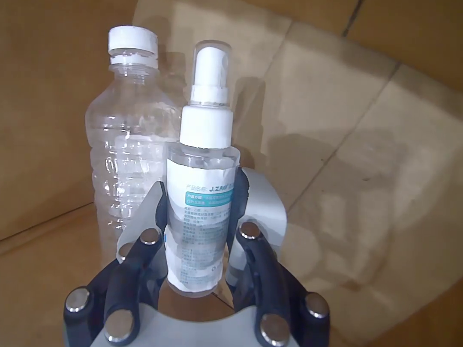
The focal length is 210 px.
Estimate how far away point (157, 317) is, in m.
0.061
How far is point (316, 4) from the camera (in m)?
0.091
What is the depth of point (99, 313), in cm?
6.8
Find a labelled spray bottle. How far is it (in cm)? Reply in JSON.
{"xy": [201, 163], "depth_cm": 9.7}
